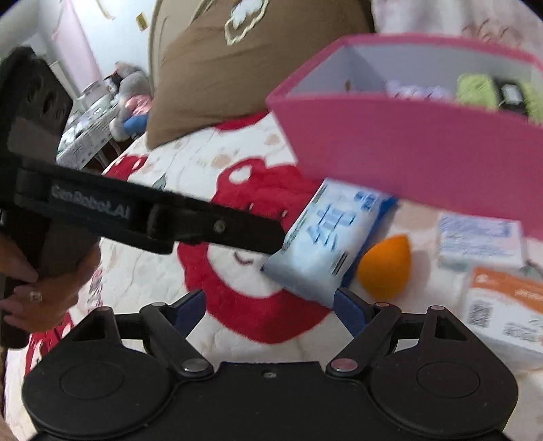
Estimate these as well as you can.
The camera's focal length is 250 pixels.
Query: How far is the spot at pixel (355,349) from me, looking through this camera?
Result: About 0.064 meters from the camera.
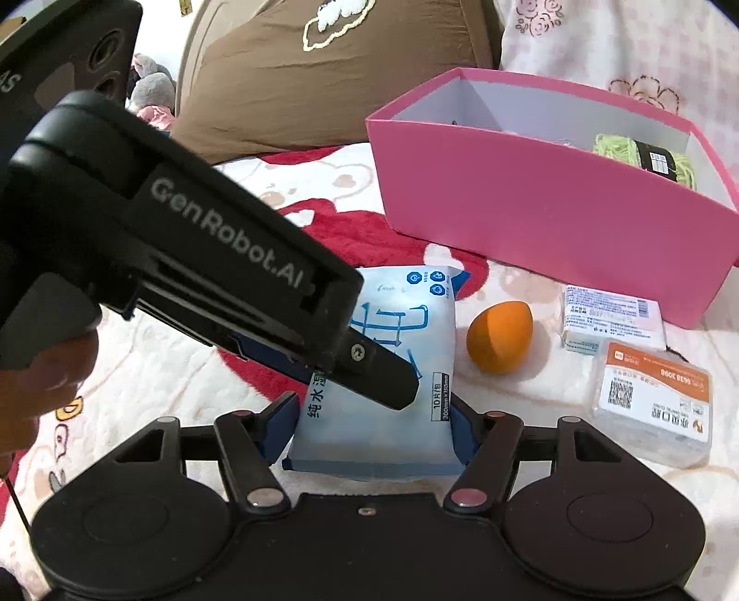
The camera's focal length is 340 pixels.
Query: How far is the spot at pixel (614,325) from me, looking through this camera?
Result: About 0.185 meters from the camera.
